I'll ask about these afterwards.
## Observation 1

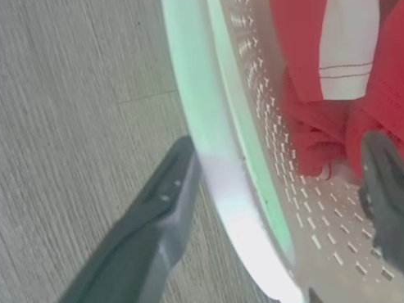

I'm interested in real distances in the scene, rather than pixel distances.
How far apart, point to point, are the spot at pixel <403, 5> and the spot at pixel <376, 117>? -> 0.057 metres.
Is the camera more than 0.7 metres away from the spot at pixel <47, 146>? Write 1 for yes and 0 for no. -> 0
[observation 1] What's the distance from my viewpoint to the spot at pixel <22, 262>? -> 0.326 metres.
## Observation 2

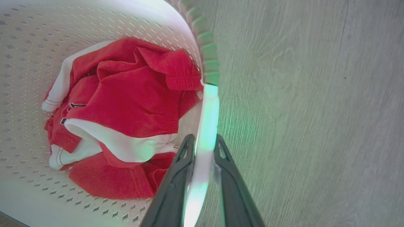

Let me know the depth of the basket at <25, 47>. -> 0.180 metres.
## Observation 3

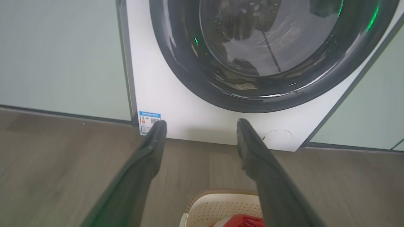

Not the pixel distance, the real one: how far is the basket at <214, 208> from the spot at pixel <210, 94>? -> 0.282 metres.
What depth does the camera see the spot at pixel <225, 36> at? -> 0.411 metres.
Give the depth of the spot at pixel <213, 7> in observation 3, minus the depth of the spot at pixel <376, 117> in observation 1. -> 0.178 metres.
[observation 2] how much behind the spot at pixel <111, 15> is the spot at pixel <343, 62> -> 0.048 metres.
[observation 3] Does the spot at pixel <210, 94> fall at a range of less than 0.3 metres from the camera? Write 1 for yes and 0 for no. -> 0
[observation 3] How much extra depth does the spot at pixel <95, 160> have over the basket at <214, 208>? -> 0.142 metres.
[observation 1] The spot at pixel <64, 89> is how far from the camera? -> 0.283 metres.
